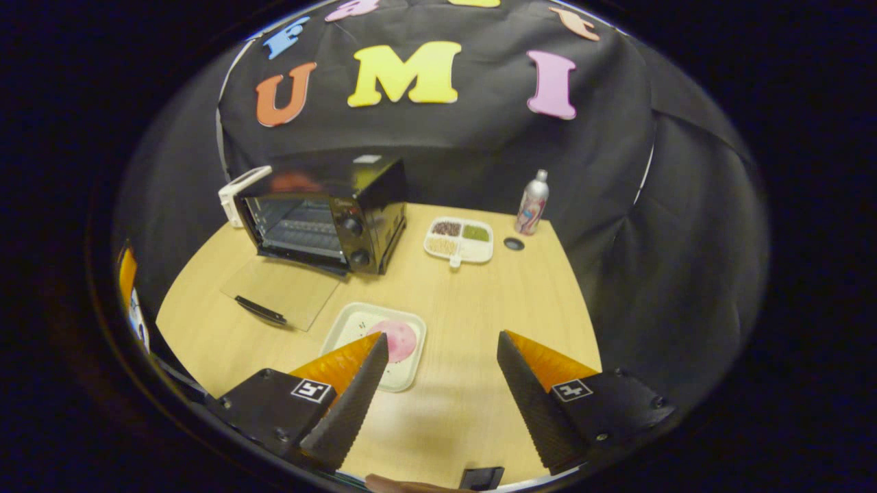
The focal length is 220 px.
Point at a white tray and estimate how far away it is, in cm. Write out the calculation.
Location: (473, 250)
Opposite edges: (425, 237), (492, 248)
Apparent size = √((492 − 425)² + (248 − 237)²) = 68 px
Actual size ≈ 16.0 cm
Depth = focal length × actual size ÷ apparent size = 220 × 16.0 ÷ 68 = 51.8 cm
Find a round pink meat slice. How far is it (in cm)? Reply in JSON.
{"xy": [400, 333], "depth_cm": 31.6}
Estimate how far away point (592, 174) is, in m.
0.564
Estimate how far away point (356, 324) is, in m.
0.325
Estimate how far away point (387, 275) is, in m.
0.431
